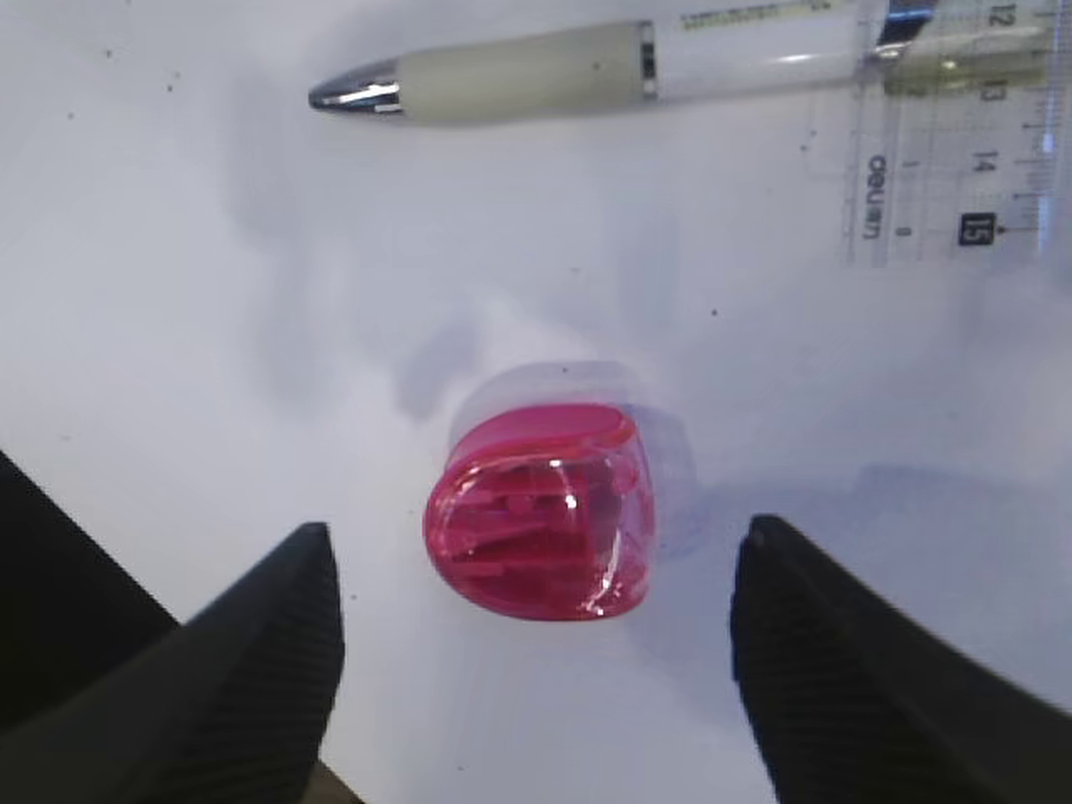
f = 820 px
Edge to edge, the pink pencil sharpener spans 41 mm.
The distance separating the white pen seen at x=588, y=67 and the pink pencil sharpener seen at x=546, y=510 is roughly 73 mm.
Along the camera's viewing axis, the pink pencil sharpener is 143 mm out.
